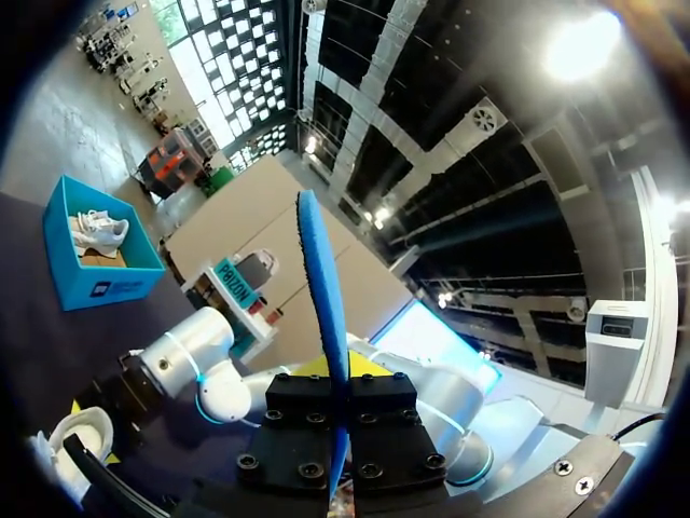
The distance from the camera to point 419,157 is 435.1 centimetres.
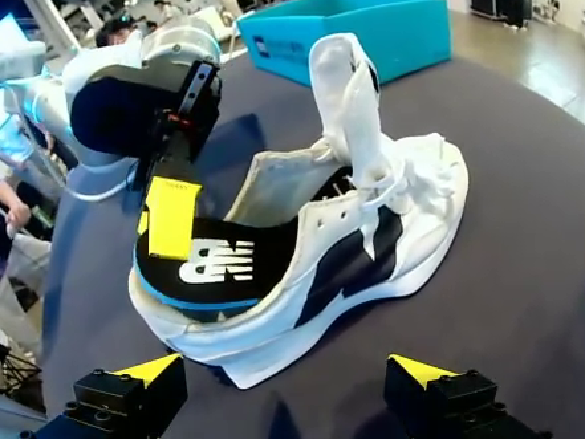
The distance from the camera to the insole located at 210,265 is 13.9 centimetres.
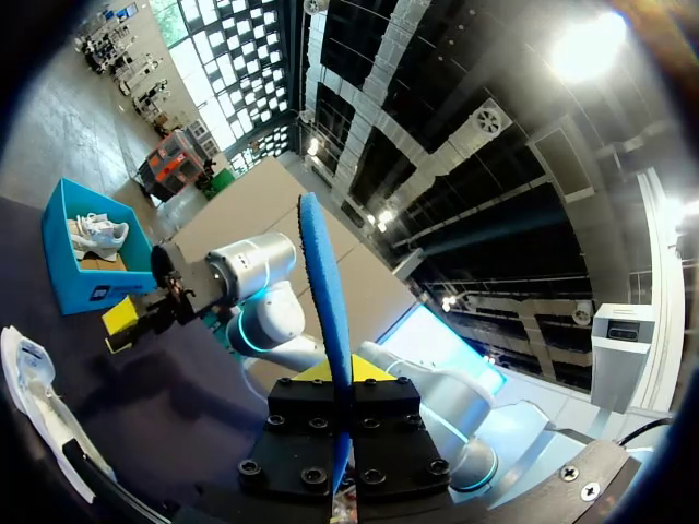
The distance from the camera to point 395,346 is 179.0 centimetres.
